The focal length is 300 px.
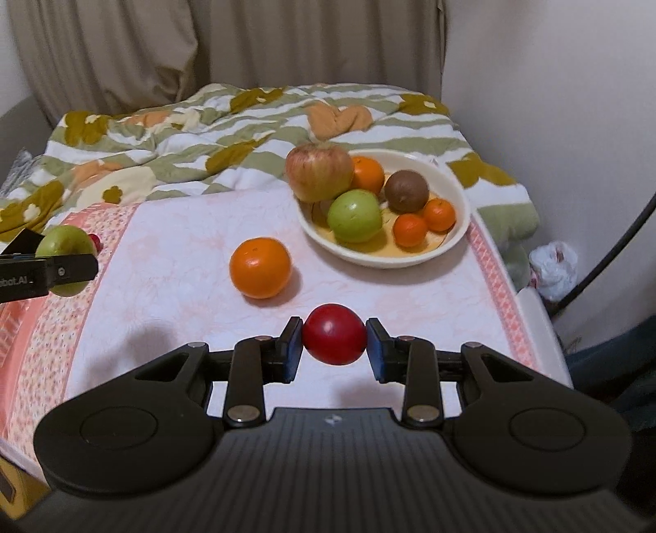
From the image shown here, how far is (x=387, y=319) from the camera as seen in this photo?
272 millimetres

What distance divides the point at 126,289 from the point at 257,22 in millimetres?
1335

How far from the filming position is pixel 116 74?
99.7cm

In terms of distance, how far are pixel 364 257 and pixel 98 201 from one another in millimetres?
828

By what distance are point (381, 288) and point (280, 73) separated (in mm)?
1372

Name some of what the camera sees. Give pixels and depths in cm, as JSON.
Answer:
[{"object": "brown kiwi-like fruit", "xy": [406, 191], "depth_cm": 33.3}, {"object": "pink cloth", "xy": [172, 262], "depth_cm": 32.4}, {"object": "white bowl", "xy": [458, 229], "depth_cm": 30.3}, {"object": "small red fruit", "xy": [334, 339], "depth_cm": 12.6}, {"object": "green apple", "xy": [354, 215], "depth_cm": 29.7}, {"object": "large reddish apple", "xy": [320, 172], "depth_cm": 29.0}]

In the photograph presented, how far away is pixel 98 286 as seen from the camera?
29.9 centimetres

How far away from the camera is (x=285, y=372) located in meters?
0.096

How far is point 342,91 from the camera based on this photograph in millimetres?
1139

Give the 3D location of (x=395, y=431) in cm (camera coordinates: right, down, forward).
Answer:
(1.2, 3.5, 5.2)

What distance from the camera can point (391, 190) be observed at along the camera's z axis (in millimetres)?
342

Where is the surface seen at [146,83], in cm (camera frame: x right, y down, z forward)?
(-88.3, -79.8, 108.8)

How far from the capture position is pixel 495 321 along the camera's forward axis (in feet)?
0.850

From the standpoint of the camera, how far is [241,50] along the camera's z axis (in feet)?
3.816

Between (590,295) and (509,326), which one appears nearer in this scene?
(509,326)

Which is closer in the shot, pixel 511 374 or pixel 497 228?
pixel 511 374

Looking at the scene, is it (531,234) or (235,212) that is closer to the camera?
(235,212)

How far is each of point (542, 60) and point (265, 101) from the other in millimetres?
1023
